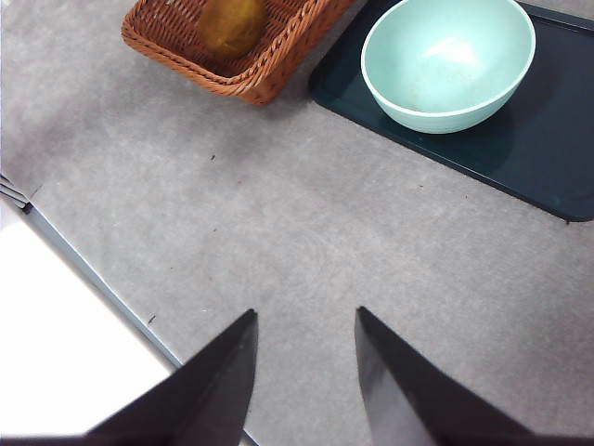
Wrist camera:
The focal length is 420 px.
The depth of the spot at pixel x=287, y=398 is 30.0 centimetres.
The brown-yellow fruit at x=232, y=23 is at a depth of 39.7 centimetres.
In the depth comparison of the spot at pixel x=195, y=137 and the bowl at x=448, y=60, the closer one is the bowl at x=448, y=60.
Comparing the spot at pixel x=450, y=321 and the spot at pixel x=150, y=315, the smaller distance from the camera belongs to the spot at pixel x=450, y=321.
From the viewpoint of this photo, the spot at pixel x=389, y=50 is 34.8 centimetres away.
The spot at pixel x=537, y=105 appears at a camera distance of 32.8 centimetres.
